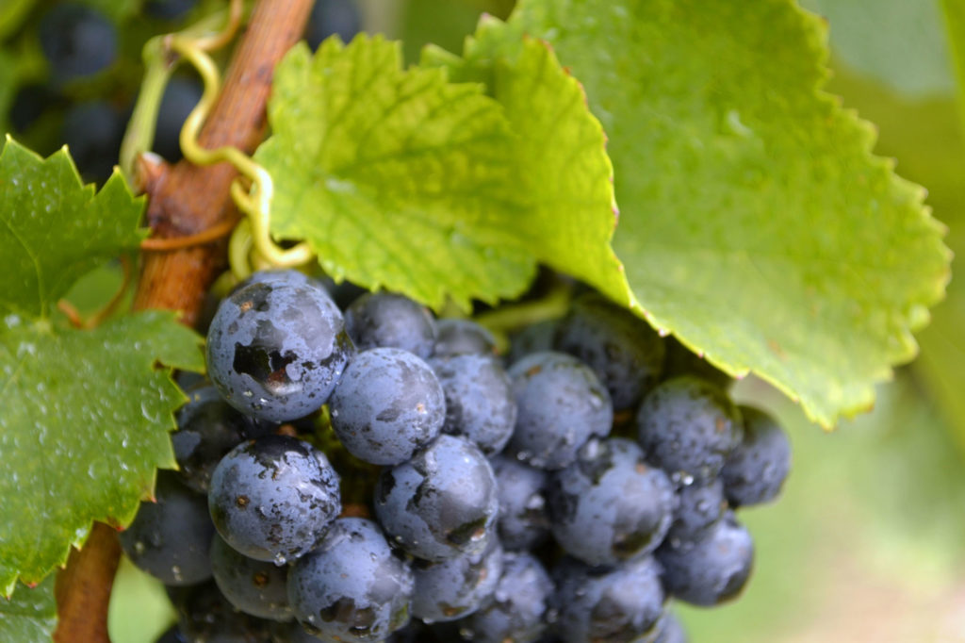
the blue grape at (277,349) distance to camera (millimetres) = 134
closest between the grape cluster at (449,479) and the green grape leaf at (438,173) = grape cluster
the spot at pixel (577,12) z-depth (millimetres) = 171
the blue grape at (277,349) to the green grape leaf at (438,173) dist (millimetres) = 42
true distance the grape cluster at (449,479) to the spot at pixel (349,115) (millimetres) = 53
depth of the spot at pixel (858,389) (millimetres) = 171
